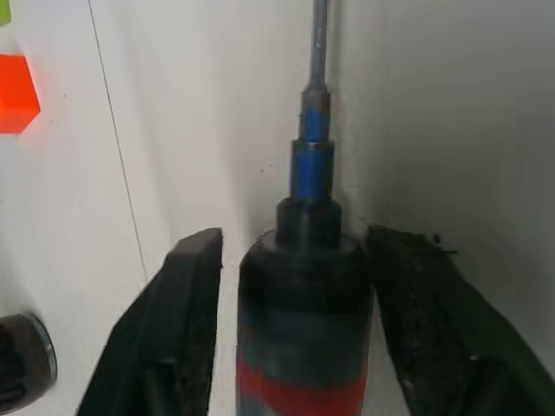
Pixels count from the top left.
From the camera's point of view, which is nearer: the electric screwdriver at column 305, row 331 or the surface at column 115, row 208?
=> the electric screwdriver at column 305, row 331
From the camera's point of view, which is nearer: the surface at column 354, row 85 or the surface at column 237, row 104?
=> the surface at column 354, row 85
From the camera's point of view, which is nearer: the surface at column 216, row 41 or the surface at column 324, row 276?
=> the surface at column 324, row 276
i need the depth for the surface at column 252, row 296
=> 8.8 cm
